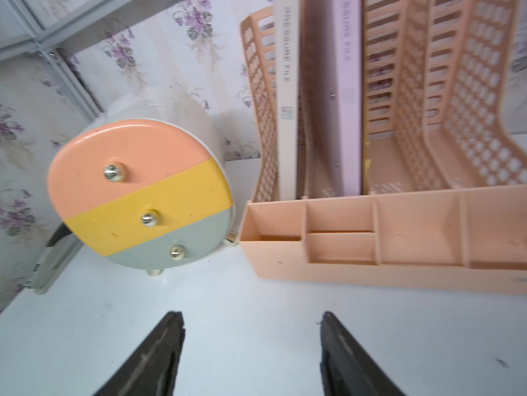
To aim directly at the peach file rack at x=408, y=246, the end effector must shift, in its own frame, down.
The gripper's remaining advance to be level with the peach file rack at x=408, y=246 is 6.1 inches.
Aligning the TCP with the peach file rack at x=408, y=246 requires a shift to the right.
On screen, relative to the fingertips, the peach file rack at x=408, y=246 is higher.
